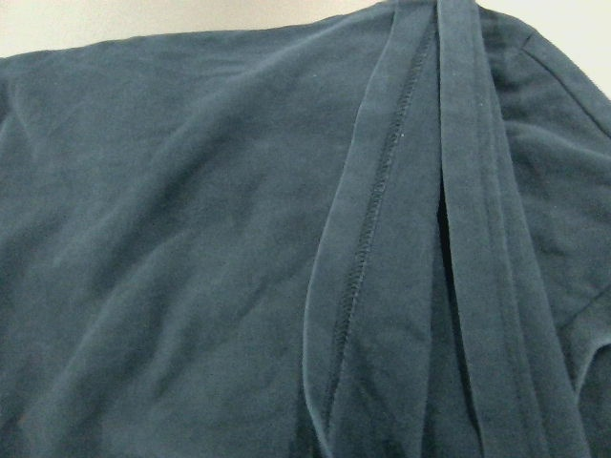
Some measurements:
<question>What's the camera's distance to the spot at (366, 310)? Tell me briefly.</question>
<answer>Looks like 18.3 cm.</answer>
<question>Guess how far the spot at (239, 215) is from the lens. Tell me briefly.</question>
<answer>Estimated at 21.9 cm.</answer>
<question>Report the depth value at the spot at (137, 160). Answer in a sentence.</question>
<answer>I'd say 23.4 cm.</answer>
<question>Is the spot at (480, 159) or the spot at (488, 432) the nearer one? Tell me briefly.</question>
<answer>Going with the spot at (488, 432).</answer>
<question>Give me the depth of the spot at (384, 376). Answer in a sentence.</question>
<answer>It's roughly 17.3 cm from the lens.</answer>
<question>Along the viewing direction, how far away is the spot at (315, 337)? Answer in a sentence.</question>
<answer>The camera is 18.3 cm from the spot at (315, 337).</answer>
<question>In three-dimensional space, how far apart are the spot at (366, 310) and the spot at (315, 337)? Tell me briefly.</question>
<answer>roughly 2.4 cm</answer>
